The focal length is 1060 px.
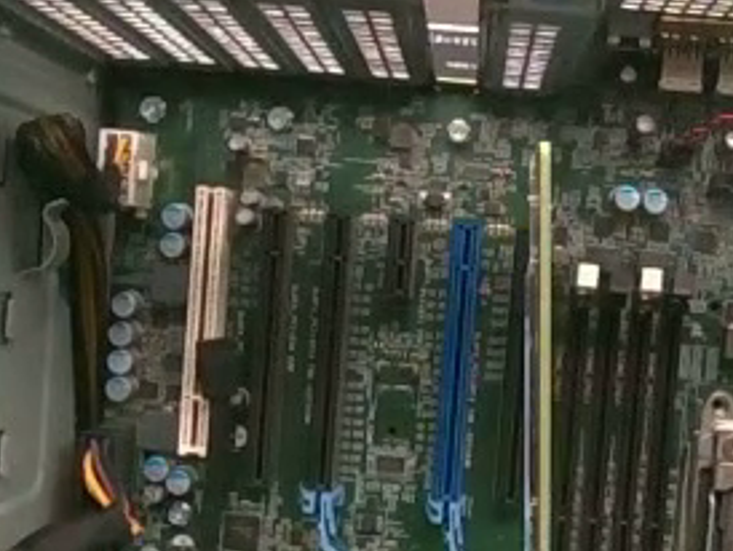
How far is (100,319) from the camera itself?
0.350m

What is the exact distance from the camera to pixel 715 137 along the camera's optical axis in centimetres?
33.8

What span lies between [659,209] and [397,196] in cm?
8.5

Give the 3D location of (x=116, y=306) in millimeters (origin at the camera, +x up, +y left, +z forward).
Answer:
(-10, 80, 352)

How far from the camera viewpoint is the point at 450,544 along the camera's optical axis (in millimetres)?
327

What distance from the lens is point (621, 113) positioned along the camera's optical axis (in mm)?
342

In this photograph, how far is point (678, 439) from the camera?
338 millimetres

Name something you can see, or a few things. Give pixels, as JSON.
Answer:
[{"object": "ram", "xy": [544, 394]}]

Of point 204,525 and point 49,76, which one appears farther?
point 204,525

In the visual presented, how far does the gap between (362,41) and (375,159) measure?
68 mm

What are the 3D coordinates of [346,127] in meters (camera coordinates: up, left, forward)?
(0.049, 0.006, 0.352)

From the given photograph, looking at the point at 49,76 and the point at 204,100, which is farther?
the point at 204,100

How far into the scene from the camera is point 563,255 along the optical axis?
1.127 feet

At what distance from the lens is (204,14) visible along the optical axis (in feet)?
0.898

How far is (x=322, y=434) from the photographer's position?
34.4 centimetres

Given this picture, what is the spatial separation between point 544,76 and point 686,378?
4.34 inches

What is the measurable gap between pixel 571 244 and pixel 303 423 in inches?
4.19

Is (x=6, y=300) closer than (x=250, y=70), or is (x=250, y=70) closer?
(x=6, y=300)
